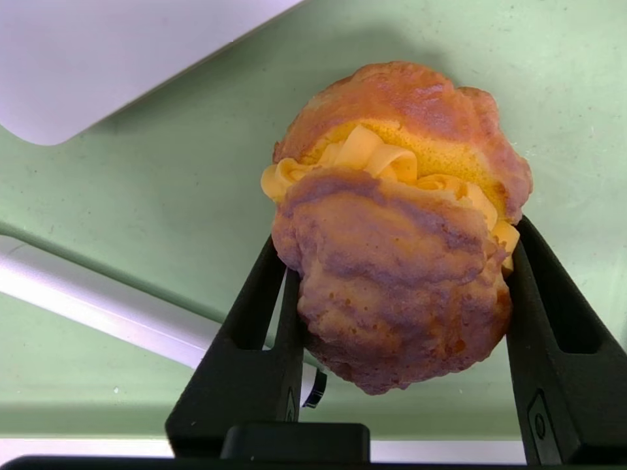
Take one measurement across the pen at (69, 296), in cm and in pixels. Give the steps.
Physical span ~ 1.8 cm
Opposite edges: (62, 316), (81, 266)
Apparent span = sqrt((81 - 62)**2 + (316 - 266)**2) = 53 px
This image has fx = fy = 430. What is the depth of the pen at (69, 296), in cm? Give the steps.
Distance = focal length * physical span / apparent span = 430 * 1.8 / 53 = 14.6 cm
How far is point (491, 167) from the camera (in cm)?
9.9
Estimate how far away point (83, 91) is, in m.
0.10
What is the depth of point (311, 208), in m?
0.09
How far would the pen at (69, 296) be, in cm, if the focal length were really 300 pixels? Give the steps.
Distance = focal length * physical span / apparent span = 300 * 1.8 / 53 = 10.2 cm
